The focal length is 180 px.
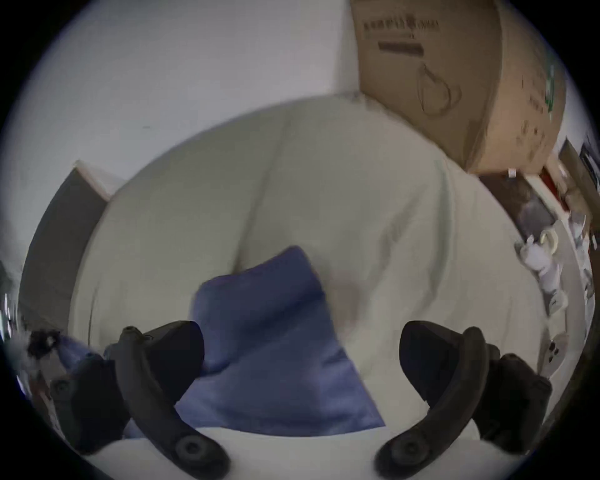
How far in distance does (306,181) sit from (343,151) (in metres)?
0.098

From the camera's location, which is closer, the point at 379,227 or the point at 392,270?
the point at 392,270

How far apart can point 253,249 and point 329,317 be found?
11.4cm

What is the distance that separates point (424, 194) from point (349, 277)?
0.163m

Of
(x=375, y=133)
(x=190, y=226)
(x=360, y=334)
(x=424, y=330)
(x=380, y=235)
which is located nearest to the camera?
(x=424, y=330)

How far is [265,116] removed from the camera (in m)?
0.452

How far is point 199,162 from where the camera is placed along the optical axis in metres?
0.370

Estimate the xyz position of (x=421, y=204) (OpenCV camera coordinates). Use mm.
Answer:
(158, -46, 193)

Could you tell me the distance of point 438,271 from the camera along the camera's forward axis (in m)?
0.147

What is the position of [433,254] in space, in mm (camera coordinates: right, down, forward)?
(146, 16, 158)

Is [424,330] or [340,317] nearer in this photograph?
[424,330]

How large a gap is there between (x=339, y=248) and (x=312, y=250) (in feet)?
0.097

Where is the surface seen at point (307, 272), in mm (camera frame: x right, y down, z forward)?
(7, 30, 166)

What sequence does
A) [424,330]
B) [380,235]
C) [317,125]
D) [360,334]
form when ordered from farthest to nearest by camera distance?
[317,125] > [380,235] > [360,334] > [424,330]

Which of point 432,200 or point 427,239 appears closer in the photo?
point 427,239

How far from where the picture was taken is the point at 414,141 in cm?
27.0

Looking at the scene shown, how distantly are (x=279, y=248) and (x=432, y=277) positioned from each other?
0.553 ft

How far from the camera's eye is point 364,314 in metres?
0.145

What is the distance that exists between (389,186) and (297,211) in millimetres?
133

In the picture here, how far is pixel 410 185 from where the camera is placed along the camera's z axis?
8.35 inches

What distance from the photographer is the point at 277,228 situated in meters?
0.212

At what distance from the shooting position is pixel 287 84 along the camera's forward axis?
20.09 inches

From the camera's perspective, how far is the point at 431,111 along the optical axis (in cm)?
24.5
